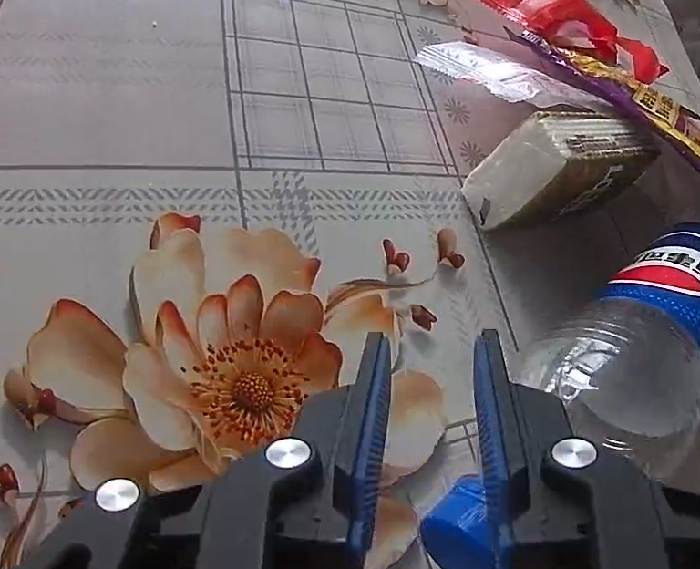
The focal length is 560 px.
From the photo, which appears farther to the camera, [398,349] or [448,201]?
[448,201]

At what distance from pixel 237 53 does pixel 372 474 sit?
189 mm

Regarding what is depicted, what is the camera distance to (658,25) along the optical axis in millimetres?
438

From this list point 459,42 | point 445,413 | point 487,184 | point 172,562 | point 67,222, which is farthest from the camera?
point 459,42

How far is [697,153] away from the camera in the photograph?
20.3cm

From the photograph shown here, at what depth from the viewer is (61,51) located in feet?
0.599

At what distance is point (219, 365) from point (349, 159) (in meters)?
0.099

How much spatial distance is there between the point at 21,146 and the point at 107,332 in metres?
0.071

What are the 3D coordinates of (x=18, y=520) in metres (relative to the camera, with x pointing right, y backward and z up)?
(-0.094, -0.126, -0.067)

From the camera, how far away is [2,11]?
17.6 centimetres

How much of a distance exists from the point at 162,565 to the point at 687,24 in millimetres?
1706

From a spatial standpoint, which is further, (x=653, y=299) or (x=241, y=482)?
(x=653, y=299)

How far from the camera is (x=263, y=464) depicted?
8.1 cm

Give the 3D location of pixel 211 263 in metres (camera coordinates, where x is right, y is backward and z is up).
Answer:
(-0.046, -0.180, 0.006)

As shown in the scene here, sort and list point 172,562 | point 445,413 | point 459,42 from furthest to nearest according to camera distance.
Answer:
point 459,42, point 445,413, point 172,562

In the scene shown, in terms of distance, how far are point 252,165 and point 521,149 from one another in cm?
10.1

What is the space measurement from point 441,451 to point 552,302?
0.296 ft

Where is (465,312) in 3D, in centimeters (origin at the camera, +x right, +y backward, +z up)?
(4.4, -21.4, -1.1)

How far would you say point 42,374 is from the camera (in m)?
0.145

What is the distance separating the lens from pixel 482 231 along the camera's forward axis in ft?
0.766

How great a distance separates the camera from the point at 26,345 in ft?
0.479

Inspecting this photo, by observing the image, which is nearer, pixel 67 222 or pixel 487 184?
pixel 67 222

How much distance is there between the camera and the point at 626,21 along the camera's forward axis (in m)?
0.404
